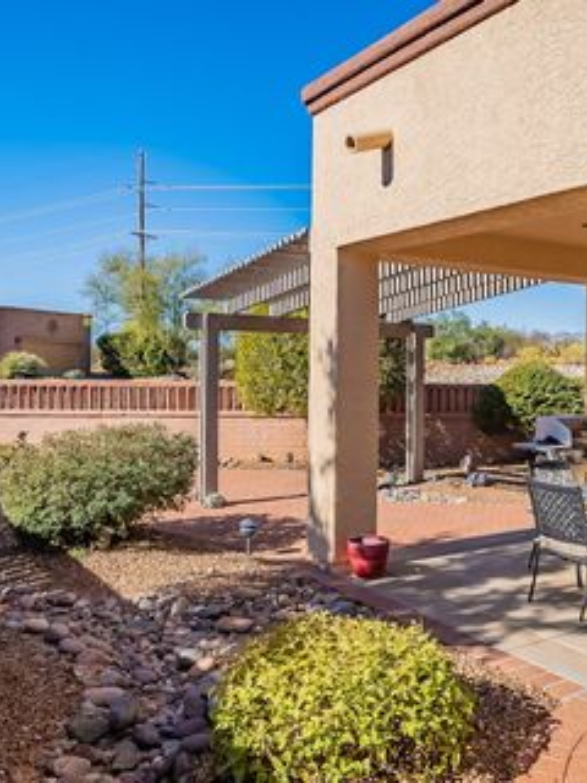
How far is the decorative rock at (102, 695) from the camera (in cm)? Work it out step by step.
Edges: (83, 695), (126, 693)
Real size ~ 26.5 cm
Size in the image = sqrt((126 - 83)**2 + (695 - 693)**2) = 43 px
Focal length ~ 760 px
Distance = focal length * real size / size in the image = 760 * 26.5 / 43 = 468.4 cm
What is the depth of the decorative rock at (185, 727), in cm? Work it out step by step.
Edges: (162, 732), (208, 723)
Real size ~ 27.2 cm
Size in the image = sqrt((208 - 162)**2 + (732 - 723)**2) = 47 px
Distance = focal length * real size / size in the image = 760 * 27.2 / 47 = 439.8 cm
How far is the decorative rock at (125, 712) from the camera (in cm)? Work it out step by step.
Edges: (123, 693), (123, 730)
Real size ~ 21.9 cm
Size in the image = 730 - 693 = 37 px
Distance = focal length * real size / size in the image = 760 * 21.9 / 37 = 449.8 cm
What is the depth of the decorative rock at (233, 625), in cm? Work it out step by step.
Edges: (216, 624), (255, 624)
Real size ~ 31.9 cm
Size in the image = 255 - 216 = 39 px
Distance = focal length * real size / size in the image = 760 * 31.9 / 39 = 621.6 cm
